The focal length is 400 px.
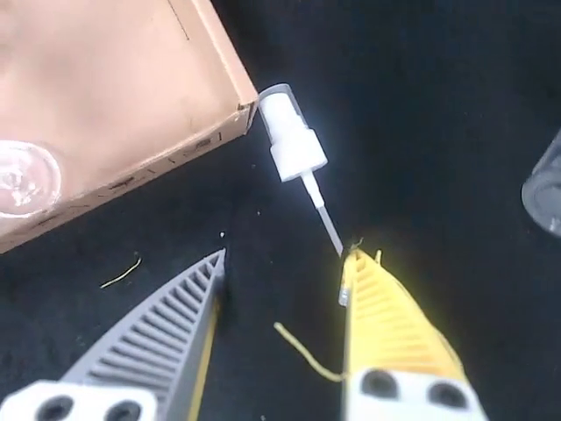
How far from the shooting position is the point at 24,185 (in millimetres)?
185

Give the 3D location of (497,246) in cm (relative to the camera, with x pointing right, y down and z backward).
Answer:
(11.7, 2.1, -20.7)

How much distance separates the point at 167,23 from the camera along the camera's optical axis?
0.195 m

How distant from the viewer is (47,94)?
0.627ft

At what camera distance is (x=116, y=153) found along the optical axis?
0.190 metres

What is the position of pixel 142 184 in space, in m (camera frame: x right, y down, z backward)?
(-0.063, -0.010, -0.194)

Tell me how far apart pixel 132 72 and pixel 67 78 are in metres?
0.031

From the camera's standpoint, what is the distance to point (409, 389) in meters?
0.076

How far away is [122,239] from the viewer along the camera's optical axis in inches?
7.62

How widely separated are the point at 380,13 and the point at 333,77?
0.140ft

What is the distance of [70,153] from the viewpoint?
190 millimetres

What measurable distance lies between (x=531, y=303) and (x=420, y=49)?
0.473 feet

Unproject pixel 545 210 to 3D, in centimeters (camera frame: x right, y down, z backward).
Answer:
(14.3, 0.3, -20.8)

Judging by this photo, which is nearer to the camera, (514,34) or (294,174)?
(294,174)

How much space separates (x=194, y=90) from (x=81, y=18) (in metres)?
0.065

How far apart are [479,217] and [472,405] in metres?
0.157

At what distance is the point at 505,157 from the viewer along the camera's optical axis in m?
0.210

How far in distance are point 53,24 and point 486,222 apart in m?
0.238

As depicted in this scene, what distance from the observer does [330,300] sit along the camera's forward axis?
199 millimetres
